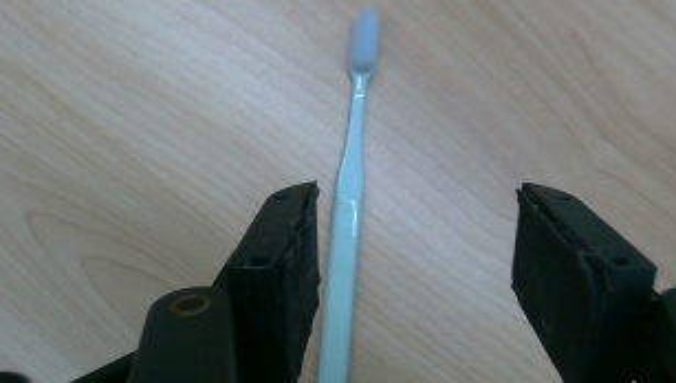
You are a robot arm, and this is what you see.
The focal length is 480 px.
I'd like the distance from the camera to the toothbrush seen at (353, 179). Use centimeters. around 21.6cm
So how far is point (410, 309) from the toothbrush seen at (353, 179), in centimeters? around 6.4cm
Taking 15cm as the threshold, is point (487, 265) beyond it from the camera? yes
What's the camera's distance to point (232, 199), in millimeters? around 214mm
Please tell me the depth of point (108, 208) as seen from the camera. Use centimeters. around 20.9cm
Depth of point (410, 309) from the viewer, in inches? around 8.5in
